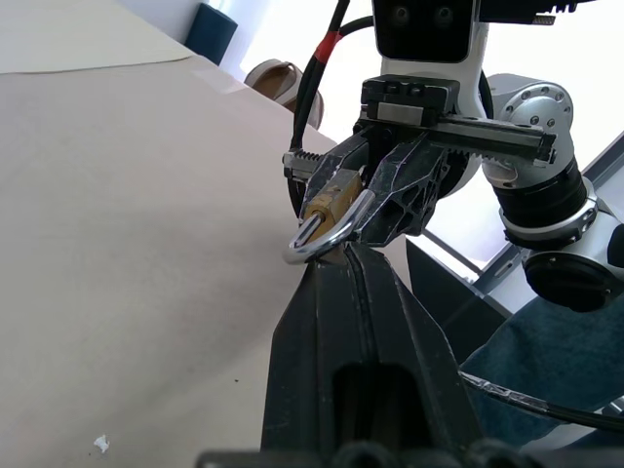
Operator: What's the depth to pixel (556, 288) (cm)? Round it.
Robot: 31 cm
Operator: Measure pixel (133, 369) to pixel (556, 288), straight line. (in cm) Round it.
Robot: 31 cm
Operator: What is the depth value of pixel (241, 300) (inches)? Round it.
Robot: 9 in
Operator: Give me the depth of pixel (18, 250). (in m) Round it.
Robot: 0.18 m
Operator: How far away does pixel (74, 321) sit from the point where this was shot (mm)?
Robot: 171 mm
